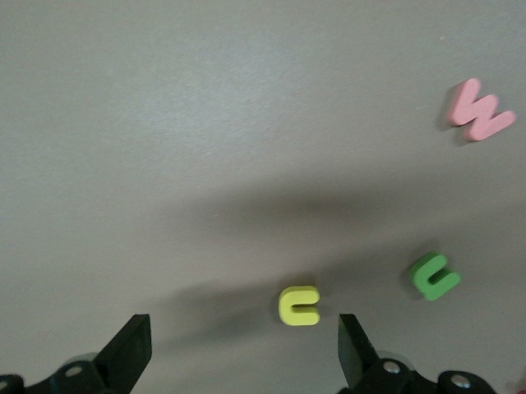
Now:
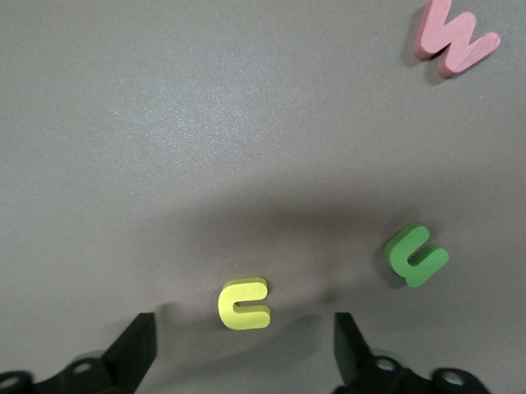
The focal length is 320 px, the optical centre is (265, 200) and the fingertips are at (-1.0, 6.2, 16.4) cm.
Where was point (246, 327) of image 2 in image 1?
[299, 324]
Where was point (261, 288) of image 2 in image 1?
[314, 295]
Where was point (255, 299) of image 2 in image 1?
[308, 303]
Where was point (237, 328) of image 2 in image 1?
[292, 324]
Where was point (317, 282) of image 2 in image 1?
[355, 292]
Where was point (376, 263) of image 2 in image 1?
[402, 279]
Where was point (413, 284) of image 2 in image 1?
[430, 298]
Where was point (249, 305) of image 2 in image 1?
[303, 307]
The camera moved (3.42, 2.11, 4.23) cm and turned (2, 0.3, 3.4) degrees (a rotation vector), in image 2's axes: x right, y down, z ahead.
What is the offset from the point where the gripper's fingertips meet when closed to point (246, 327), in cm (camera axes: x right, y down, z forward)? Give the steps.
In image 1: (299, 324)
Lens distortion: small
With the camera's turn undone = (299, 324) rotated by (-2, -0.3, -3.4) degrees = (306, 335)
Shift in x = 306 − 246 = 60 px
Pixels from centre = 306 − 265 = 41 px
Depth = (focal length × move right − pixels from centre × move ahead) / shift = (320 × 3.42 − 41 × 4.23) / 60 = (1094.4 − 173.43) / 60 = 920.97 / 60 = 15.3 cm
Right of the camera = (x − centre x) × depth / focal length = (246 − 265) × 15.3 / 320 = -0.9 cm
Down from the camera = (y − centre y) × depth / focal length = (327 − 200) × 15.3 / 320 = 6.1 cm
Offset = (right, down, depth) − fingertips = (-0.9, 6.1, 15.3) − (-1.0, 6.2, 16.4) = (0.1, -0.1, -1.1) cm
Between the fingers? yes
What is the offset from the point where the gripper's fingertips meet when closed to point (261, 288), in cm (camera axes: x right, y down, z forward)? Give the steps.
In image 1: (314, 295)
Lens distortion: small
With the camera's turn undone = (314, 295) rotated by (-2, -0.3, -3.4) degrees = (319, 304)
Shift in x = 319 − 261 = 58 px
Pixels from centre = 319 − 265 = 54 px
Depth = (focal length × move right − pixels from centre × move ahead) / shift = (320 × 3.42 − 54 × 4.23) / 58 = (1094.4 − 228.42) / 58 = 865.98 / 58 = 14.9 cm
Right of the camera = (x − centre x) × depth / focal length = (261 − 265) × 14.9 / 320 = -0.2 cm
Down from the camera = (y − centre y) × depth / focal length = (288 − 200) × 14.9 / 320 = 4.1 cm
Offset = (right, down, depth) − fingertips = (-0.2, 4.1, 14.9) − (-1.0, 6.2, 16.4) = (0.8, -2.1, -1.5) cm
Between the fingers? no
